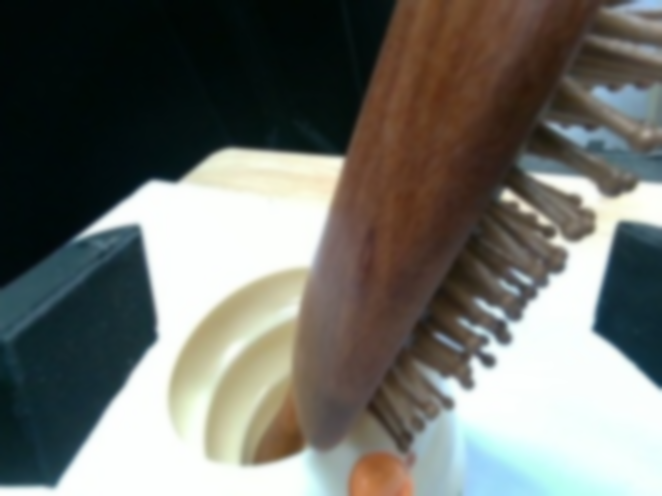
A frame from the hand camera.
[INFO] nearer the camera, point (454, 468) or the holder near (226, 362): point (454, 468)
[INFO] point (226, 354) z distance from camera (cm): 17.8
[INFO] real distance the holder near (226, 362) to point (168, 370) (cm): 2.6
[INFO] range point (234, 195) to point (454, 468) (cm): 35.0
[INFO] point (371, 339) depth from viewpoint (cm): 7.7
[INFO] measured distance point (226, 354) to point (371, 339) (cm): 11.5
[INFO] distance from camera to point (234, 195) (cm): 44.8
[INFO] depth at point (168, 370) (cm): 15.7
